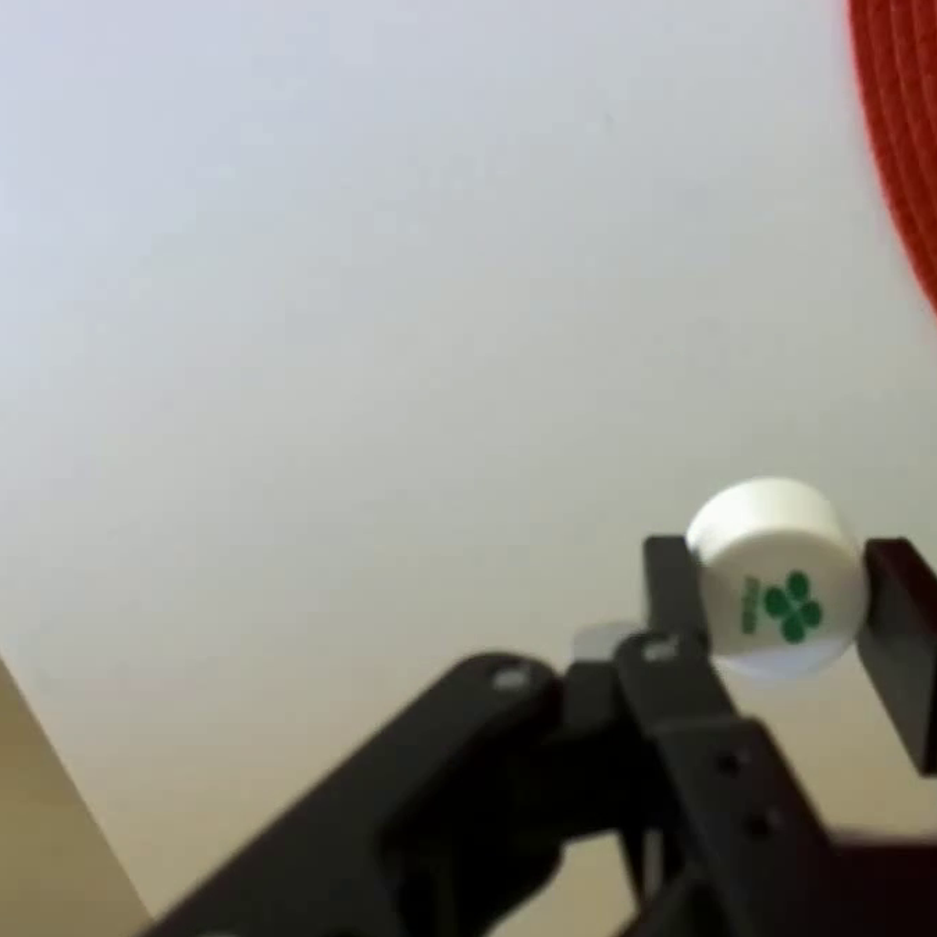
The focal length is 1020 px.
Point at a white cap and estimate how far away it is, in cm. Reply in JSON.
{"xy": [772, 542], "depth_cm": 16.1}
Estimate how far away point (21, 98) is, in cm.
24.1
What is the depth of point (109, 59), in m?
0.236
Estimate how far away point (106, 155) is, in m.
0.245
